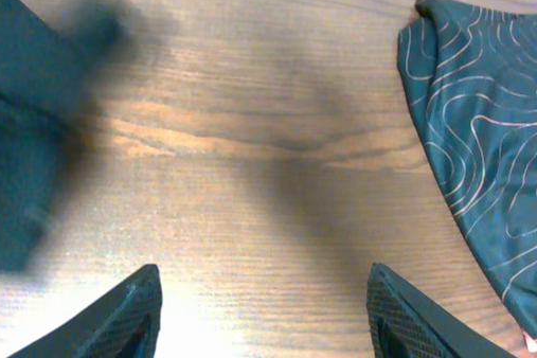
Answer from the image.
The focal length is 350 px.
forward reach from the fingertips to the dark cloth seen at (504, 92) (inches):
10.4
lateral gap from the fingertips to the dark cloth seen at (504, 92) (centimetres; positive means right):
23.7
